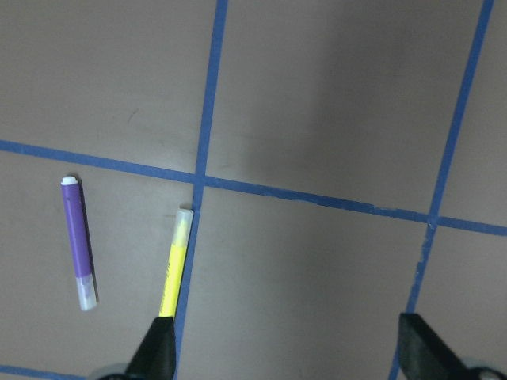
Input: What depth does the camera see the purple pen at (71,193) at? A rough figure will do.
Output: 35 cm.
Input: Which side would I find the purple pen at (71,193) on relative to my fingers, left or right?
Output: Left.
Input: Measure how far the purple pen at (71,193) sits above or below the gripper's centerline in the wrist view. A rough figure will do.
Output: Up by 3 cm.
